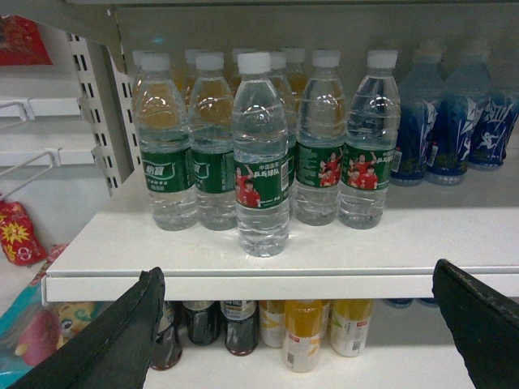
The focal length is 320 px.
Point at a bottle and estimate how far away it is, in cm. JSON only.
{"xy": [371, 130], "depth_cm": 38.0}
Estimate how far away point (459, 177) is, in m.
0.550
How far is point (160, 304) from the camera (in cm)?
9.9
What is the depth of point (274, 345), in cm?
59.9
